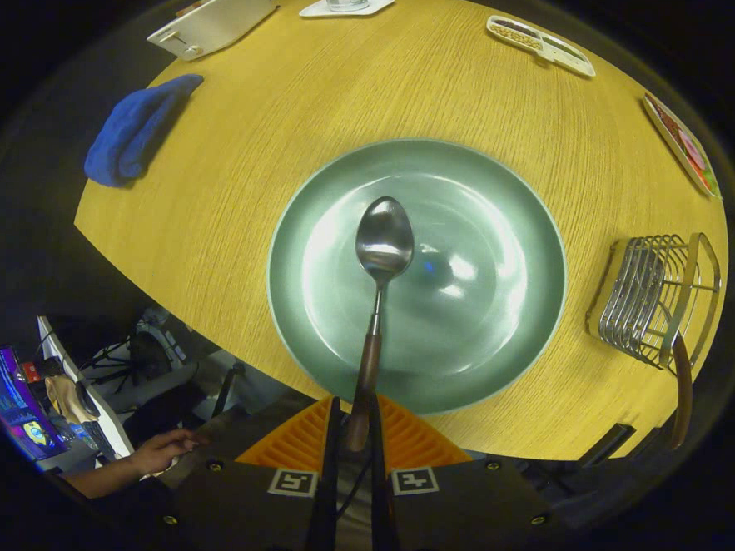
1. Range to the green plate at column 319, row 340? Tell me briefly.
I'd say 19.5 centimeters.
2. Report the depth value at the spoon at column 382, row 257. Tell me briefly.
The spoon at column 382, row 257 sits about 18.1 centimeters away.
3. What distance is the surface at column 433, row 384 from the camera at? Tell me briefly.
18.2 centimeters, roughly.
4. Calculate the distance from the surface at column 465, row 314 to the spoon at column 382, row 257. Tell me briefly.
Around 7.6 centimeters.
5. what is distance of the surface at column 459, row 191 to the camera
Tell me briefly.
Estimated at 18.2 centimeters.
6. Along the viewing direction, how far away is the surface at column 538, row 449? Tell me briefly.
Depth: 17.7 centimeters.
